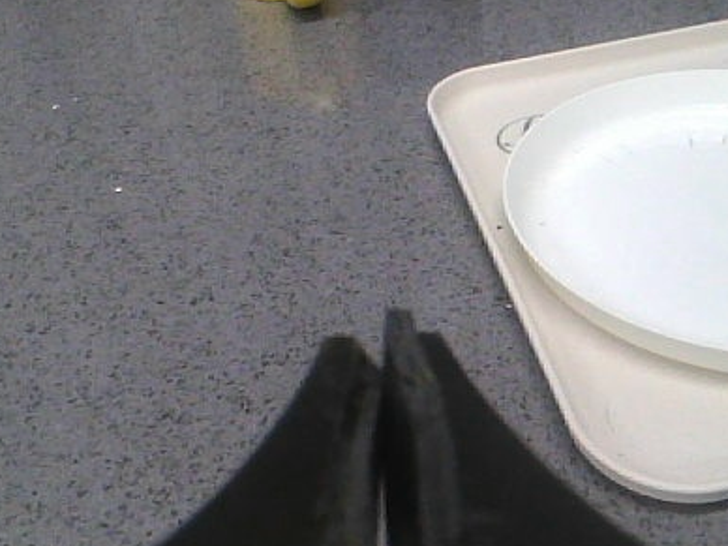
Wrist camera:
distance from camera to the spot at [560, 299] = 13.8 in
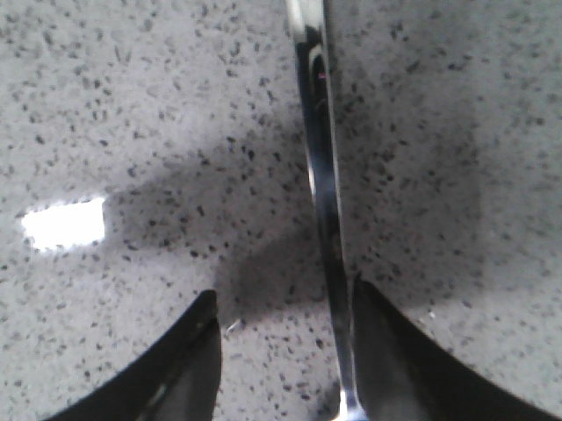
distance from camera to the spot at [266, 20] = 4.2 in
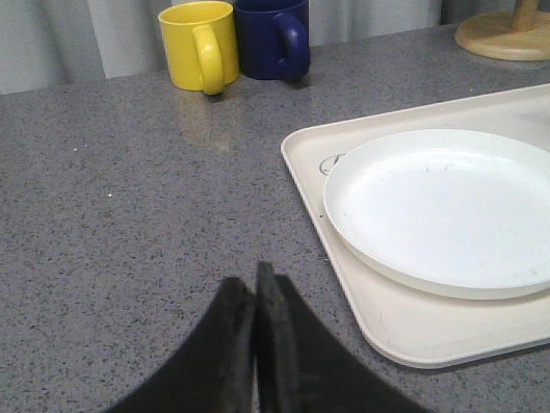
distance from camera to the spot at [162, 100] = 23.3 in
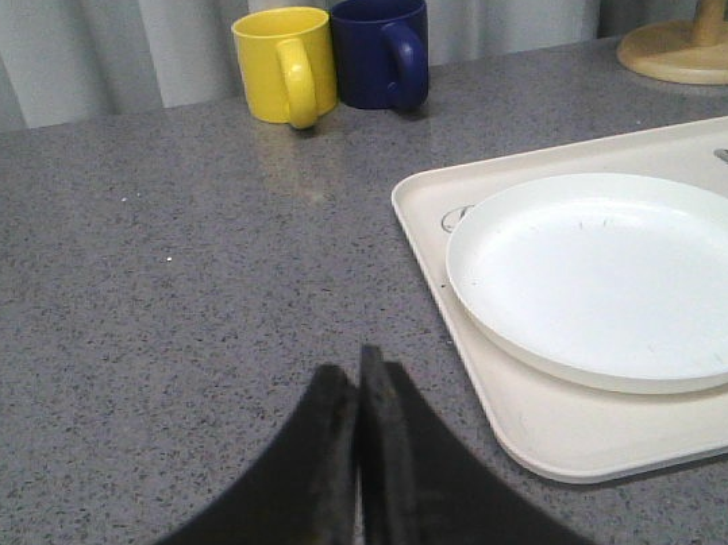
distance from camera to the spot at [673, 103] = 22.0 in
